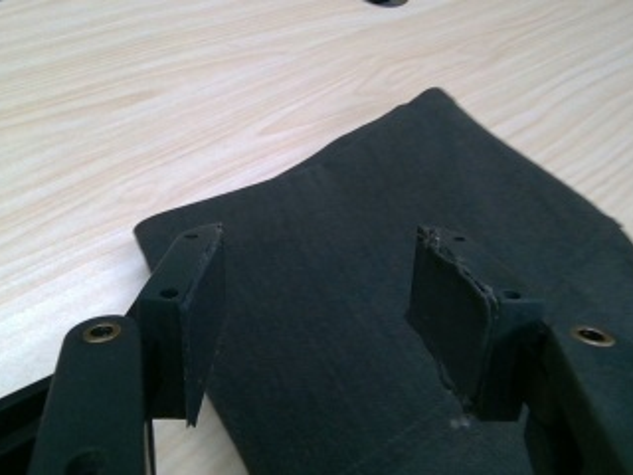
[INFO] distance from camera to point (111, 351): 6.3 centimeters
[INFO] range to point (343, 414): 16.0 centimeters
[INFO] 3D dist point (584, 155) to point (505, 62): 9.0 centimeters
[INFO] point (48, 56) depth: 23.6 centimeters
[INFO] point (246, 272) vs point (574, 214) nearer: Point (246, 272)
